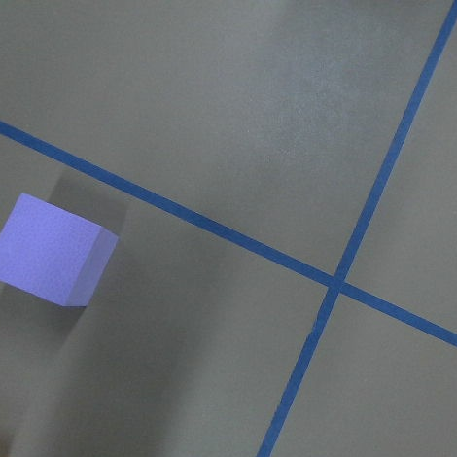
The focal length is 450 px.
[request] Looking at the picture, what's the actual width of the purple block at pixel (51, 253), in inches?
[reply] Looks like 3.0 in.
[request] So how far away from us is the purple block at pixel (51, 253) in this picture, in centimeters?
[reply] Somewhere near 30.8 cm.
